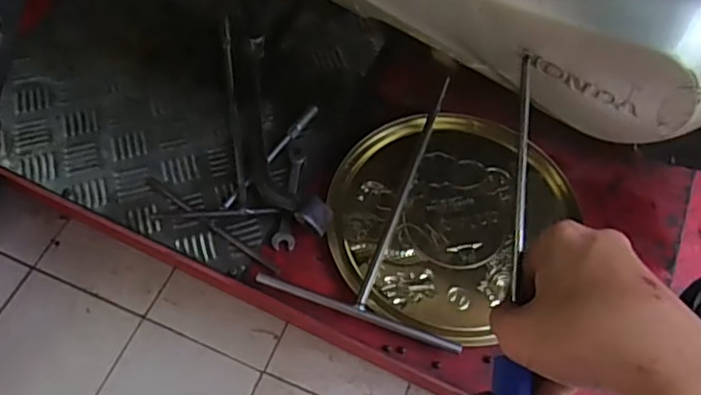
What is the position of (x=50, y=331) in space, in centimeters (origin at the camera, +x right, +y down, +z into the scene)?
(-44.3, 19.8, 89.3)

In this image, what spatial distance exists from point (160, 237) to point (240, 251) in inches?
3.32

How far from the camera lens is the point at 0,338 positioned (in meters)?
0.88

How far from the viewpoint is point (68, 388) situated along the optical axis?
33.52 inches

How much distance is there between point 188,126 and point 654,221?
0.52 metres

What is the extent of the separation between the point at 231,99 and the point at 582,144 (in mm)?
402

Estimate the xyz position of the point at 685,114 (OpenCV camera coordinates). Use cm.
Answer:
(21.2, -5.2, 38.1)

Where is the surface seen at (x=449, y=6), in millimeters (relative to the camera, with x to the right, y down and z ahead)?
(67, -128, 406)

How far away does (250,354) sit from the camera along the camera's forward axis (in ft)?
2.90

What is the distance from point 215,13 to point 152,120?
172mm

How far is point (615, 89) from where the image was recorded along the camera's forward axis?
38.5cm

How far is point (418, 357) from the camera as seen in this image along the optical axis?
1.837 feet

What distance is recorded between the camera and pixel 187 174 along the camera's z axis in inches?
25.49

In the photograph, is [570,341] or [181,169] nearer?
[570,341]

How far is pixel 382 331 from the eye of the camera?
56.9 cm

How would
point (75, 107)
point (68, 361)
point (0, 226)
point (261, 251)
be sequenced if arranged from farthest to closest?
point (0, 226) → point (68, 361) → point (75, 107) → point (261, 251)

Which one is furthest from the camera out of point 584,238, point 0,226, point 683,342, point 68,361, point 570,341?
point 0,226

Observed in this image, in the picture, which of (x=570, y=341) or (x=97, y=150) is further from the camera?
(x=97, y=150)

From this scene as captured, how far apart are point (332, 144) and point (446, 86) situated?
0.15m

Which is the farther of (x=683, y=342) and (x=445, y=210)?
(x=445, y=210)

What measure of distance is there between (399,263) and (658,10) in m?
0.33

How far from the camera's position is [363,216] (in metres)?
0.63

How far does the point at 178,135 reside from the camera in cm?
67.7
